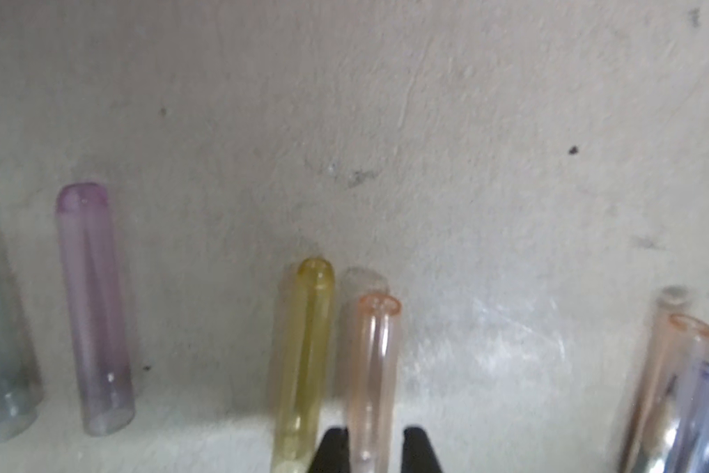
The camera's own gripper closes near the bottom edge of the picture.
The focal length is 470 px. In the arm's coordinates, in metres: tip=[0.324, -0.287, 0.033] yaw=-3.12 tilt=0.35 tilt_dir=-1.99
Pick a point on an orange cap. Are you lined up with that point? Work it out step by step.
Orange cap: pixel (372, 398)
Spot straight below the gripper: (381, 452)
Error right in the picture ~ 0.000 m
Error up in the picture ~ 0.002 m
Picture right, in the arm's axes = (cos(yaw), sin(yaw)) = (cos(-3.12), sin(-3.12)) = (-1.000, -0.022)
Picture up, in the arm's axes = (-sin(yaw), cos(yaw)) = (0.022, -1.000)
Move = error right * picture right + error up * picture up = 0.000 * (-1.000, -0.022) + 0.002 * (0.022, -1.000) = (0.000, -0.002) m
New position = tip + move = (0.324, -0.287) + (0.000, -0.002) = (0.324, -0.289) m
Length of the move = sqrt(0.000**2 + (-0.002)**2) = 0.002 m
Lined up (within 0.02 m)? 0.002 < 0.02, so yes
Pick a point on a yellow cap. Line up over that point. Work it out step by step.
Yellow cap: pixel (301, 370)
Spot straight below the gripper: (381, 452)
Error right in the picture ~ -0.016 m
Error up in the picture ~ 0.010 m
Picture right, in the arm's axes = (cos(yaw), sin(yaw)) = (cos(-3.12), sin(-3.12)) = (-1.000, -0.022)
Picture up, in the arm's axes = (-sin(yaw), cos(yaw)) = (0.022, -1.000)
Move = error right * picture right + error up * picture up = -0.016 * (-1.000, -0.022) + 0.010 * (0.022, -1.000) = (0.016, -0.010) m
New position = tip + move = (0.324, -0.287) + (0.016, -0.010) = (0.340, -0.297) m
Length of the move = sqrt(0.016**2 + (-0.010)**2) = 0.019 m
Lined up before moving (within 0.02 m)? 0.019 < 0.02, so yes
